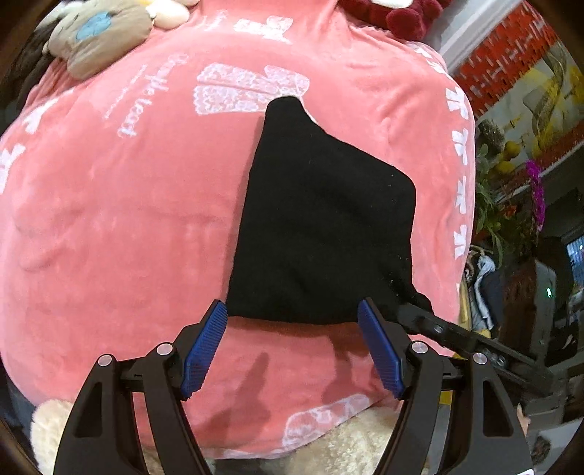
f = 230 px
Operator: How much distance separates the camera from point <349, 345>, in mm? Roughly is fine. Reply in plain English.
Robot: Roughly 230 mm.
Operator: Camera distance of point <449, 185>, in mm? Roughly is fine. Reply in plain English.
Robot: Maybe 481 mm.
Operator: Give me the range from the camera to point <322, 96>. [mm] Roughly is fine. Reply in plain English.
Robot: The depth is 389 mm.
